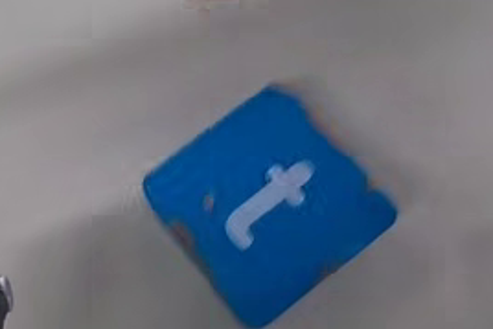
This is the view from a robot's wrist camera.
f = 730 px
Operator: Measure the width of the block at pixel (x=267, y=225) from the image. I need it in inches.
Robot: Approximately 1.2in
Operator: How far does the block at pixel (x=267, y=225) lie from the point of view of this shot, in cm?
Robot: Approximately 11.3cm
